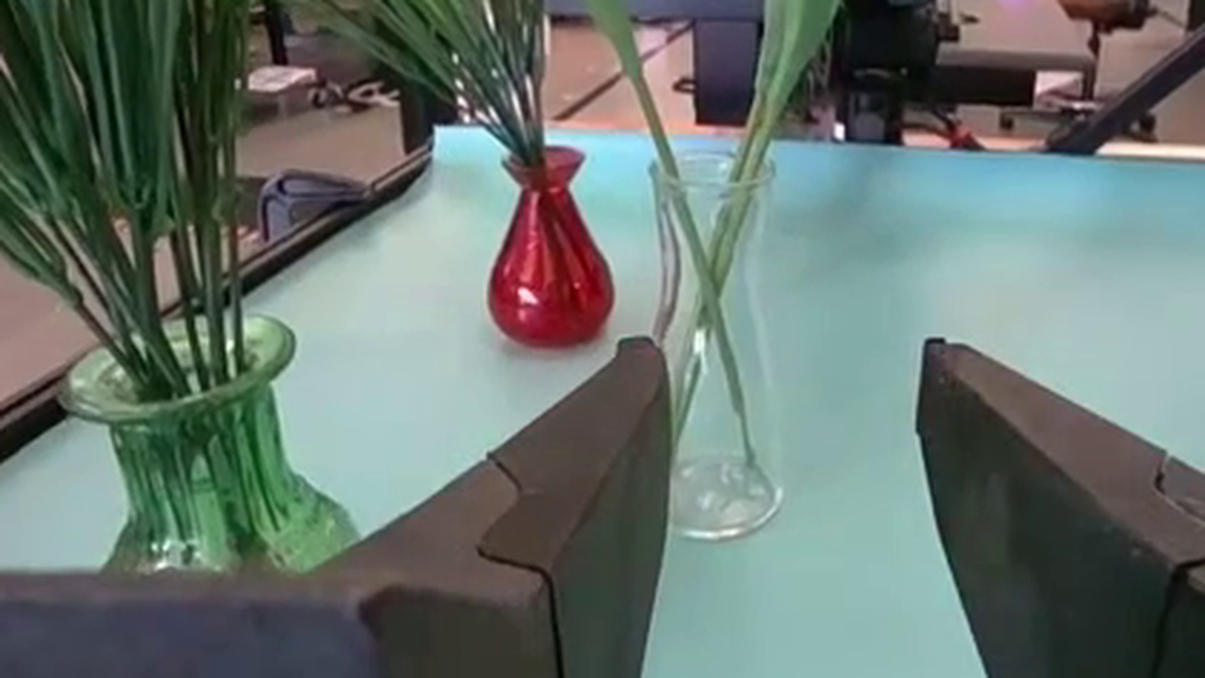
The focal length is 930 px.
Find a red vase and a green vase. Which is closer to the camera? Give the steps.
Red vase: at (550, 276), depth ≈ 49.0 cm
Green vase: at (227, 513), depth ≈ 22.4 cm
Comparison: 22.4 < 49.0
Closer: green vase
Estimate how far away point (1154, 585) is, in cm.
6.0
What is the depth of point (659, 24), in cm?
106.2
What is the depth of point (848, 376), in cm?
47.3
